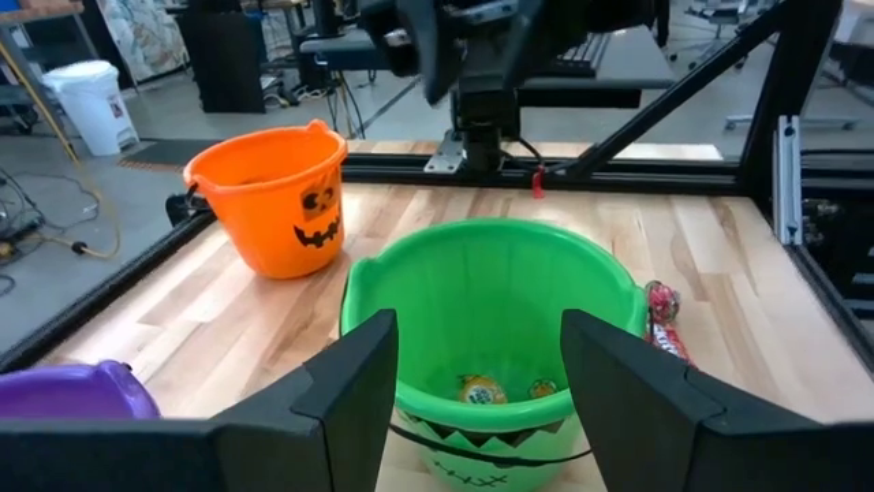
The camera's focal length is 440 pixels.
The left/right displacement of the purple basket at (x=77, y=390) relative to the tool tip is 200 millimeters to the left.
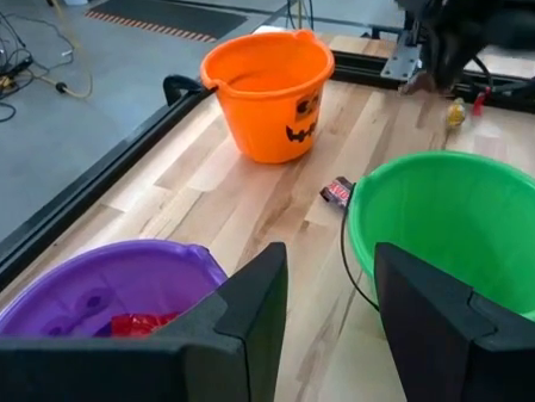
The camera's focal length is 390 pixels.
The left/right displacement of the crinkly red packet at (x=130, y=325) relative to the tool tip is 152 millimeters to the left.
